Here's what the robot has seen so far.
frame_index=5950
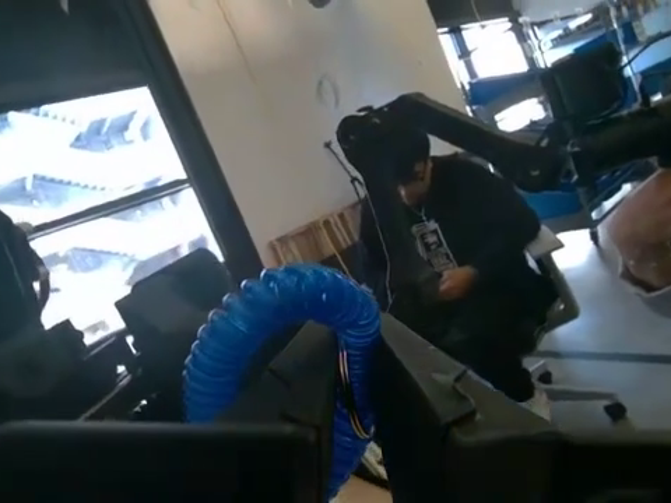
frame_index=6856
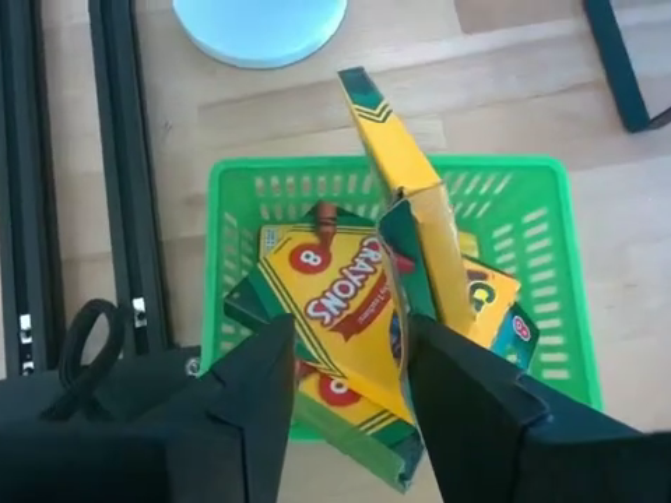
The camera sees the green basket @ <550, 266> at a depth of 0.2 metres.
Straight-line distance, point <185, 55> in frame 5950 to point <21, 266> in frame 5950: 3.7 metres.
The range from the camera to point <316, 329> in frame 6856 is 0.2 metres.
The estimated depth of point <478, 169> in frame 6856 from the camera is 0.2 metres.
